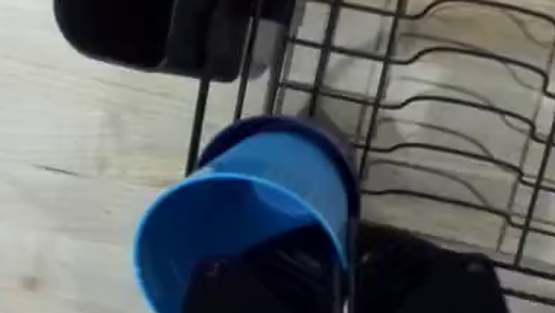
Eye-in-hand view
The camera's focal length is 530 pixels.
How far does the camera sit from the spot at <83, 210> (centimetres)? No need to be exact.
Roughly 38 cm.

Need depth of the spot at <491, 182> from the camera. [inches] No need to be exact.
It's 13 in away.

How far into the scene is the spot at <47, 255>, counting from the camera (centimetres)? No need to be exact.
Maybe 39 cm.

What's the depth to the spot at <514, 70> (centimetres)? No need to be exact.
Its depth is about 33 cm.

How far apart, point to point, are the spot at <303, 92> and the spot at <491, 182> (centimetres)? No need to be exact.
They're about 14 cm apart.

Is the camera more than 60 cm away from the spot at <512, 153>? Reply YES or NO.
NO

